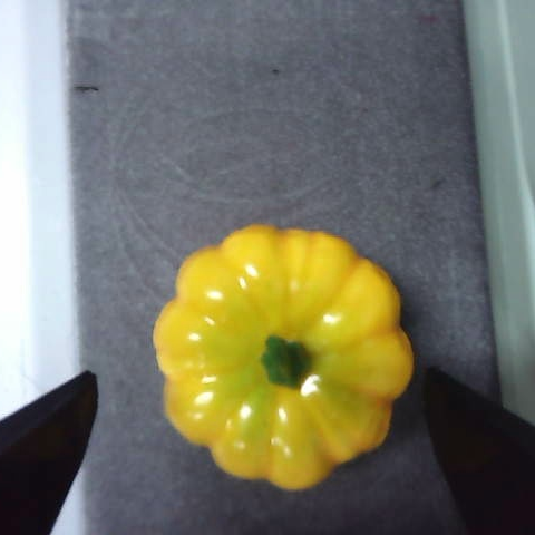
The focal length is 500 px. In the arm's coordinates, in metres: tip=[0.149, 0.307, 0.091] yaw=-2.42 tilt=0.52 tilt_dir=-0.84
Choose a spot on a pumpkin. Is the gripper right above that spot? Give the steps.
Pumpkin: at (284, 357)
Where the gripper would land: (263, 381)
Error right in the image ≈ 0.006 m
Error up in the image ≈ 0.007 m
Image right, in the arm's axes = (cos(yaw), sin(yaw)) = (cos(-2.42), sin(-2.42)) = (-0.751, -0.661)
Image up, in the arm's axes = (-sin(yaw), cos(yaw)) = (0.661, -0.751)
Move = error right × image right + error up × image up = 0.006 × (-0.751, -0.661) + 0.007 × (0.661, -0.751) = (0.000, -0.009) m
Target = tip + move = (0.149, 0.307) + (0.000, -0.009) = (0.149, 0.298) m
Length of the move = √(0.000² + (-0.009)²) = 0.009 m
Lined up (within 0.02 m)? 0.009 < 0.02, so yes
